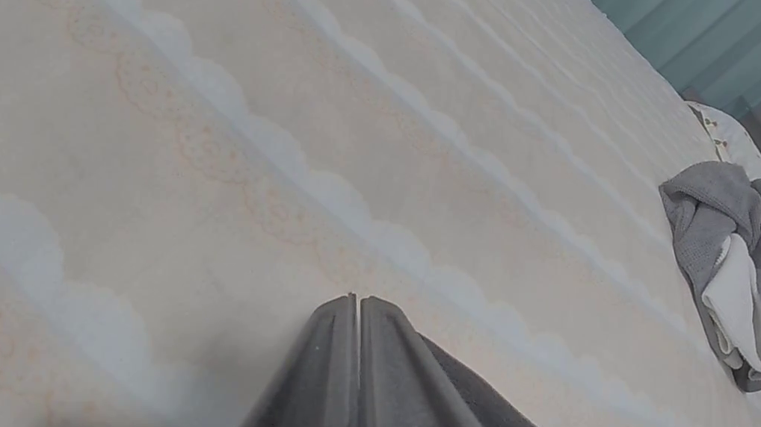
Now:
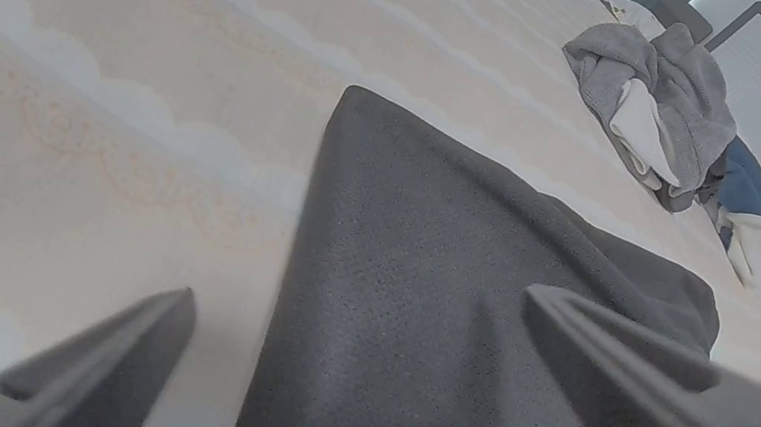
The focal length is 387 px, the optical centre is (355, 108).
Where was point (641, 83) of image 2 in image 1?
[741, 242]
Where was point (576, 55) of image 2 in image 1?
[674, 198]
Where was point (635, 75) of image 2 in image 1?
[736, 229]
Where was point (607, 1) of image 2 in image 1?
[698, 111]
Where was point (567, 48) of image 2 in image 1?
[664, 187]
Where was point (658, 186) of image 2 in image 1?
[739, 366]
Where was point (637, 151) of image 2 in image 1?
[726, 328]
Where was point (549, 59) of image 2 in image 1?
[645, 206]
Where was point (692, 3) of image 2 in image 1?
out of view
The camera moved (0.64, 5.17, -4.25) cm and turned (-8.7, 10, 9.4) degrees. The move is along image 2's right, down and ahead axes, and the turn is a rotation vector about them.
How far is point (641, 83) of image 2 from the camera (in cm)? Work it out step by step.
Same point in image 1: (741, 242)
Lens distortion: too large to triangulate
Depth ≈ 36.6 cm
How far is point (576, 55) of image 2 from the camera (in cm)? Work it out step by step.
Same point in image 1: (674, 198)
Lens distortion: too large to triangulate
Depth ≈ 42.2 cm
